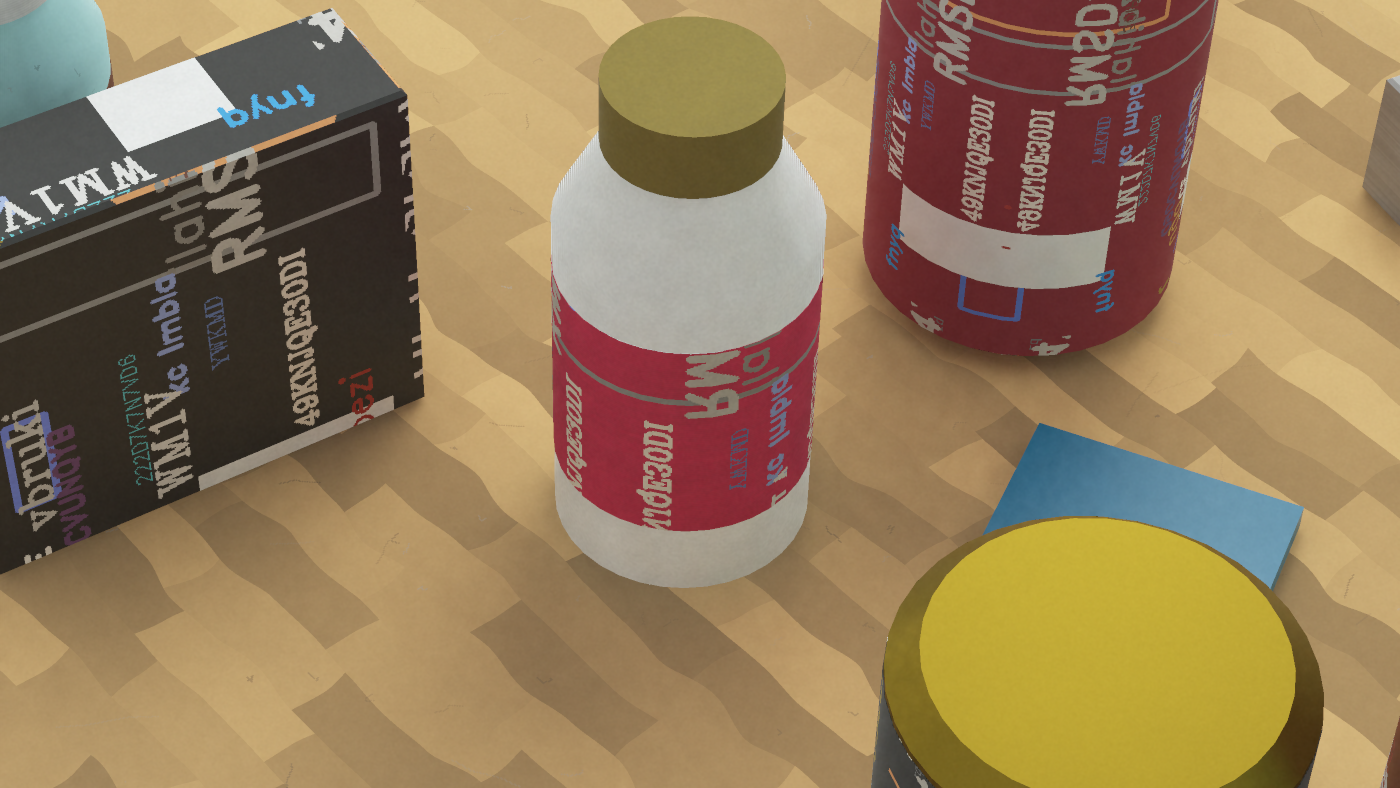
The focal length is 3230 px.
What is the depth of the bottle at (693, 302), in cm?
54.0
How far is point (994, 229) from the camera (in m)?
0.58
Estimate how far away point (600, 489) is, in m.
0.56
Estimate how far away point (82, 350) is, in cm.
54.4
